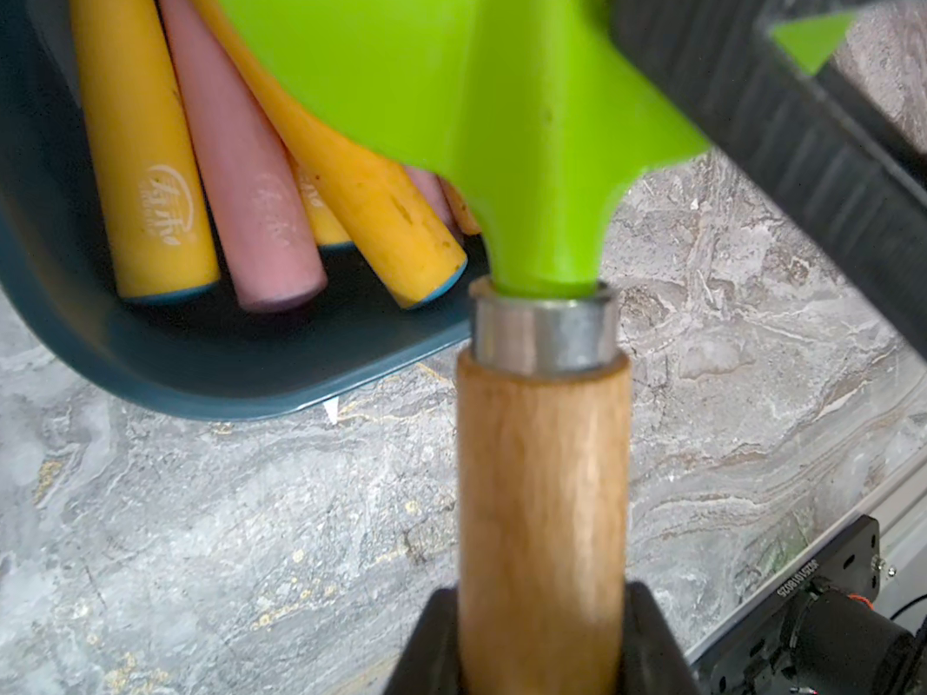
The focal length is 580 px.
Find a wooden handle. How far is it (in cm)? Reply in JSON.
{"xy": [543, 431], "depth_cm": 6.3}
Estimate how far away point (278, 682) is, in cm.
21.6
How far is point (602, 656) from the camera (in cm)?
6.9
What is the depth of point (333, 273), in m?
0.190
